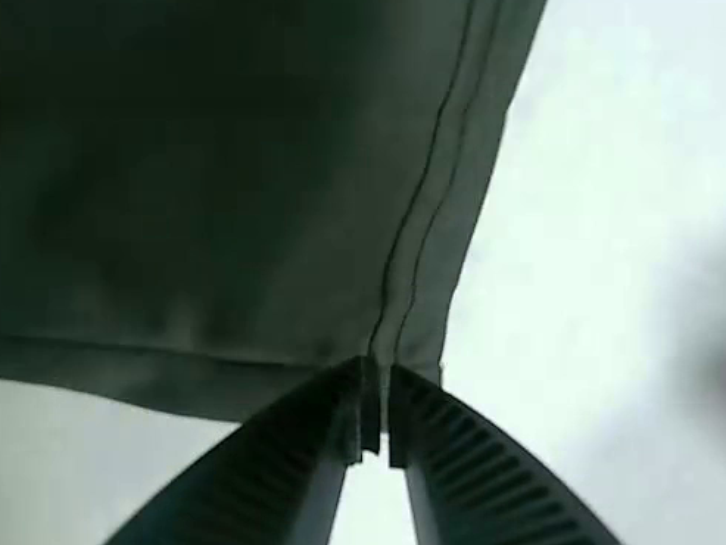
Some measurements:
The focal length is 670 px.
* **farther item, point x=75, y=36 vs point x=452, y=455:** point x=75, y=36
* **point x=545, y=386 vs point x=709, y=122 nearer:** point x=709, y=122
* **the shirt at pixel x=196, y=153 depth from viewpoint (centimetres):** 14.6
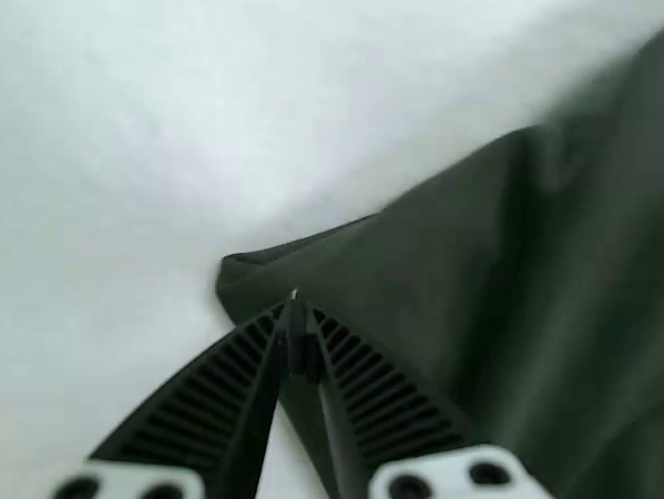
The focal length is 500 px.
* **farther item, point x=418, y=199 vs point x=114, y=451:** point x=418, y=199
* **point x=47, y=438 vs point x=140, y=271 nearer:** point x=140, y=271
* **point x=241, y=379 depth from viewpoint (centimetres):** 9.9
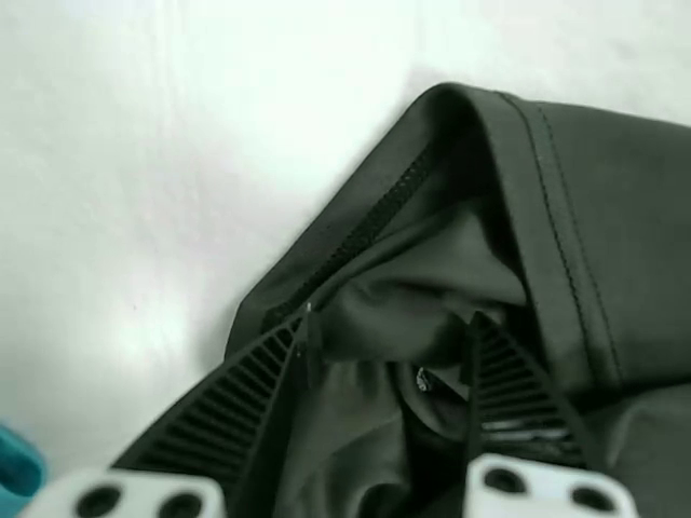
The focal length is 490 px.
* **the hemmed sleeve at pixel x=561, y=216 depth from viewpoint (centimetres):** 11.4
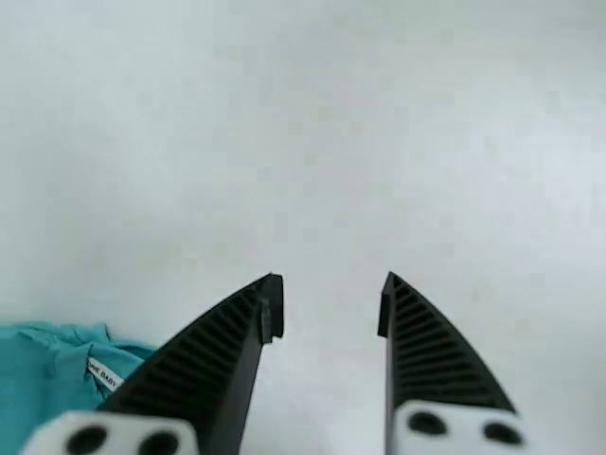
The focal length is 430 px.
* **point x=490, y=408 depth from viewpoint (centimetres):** 7.8
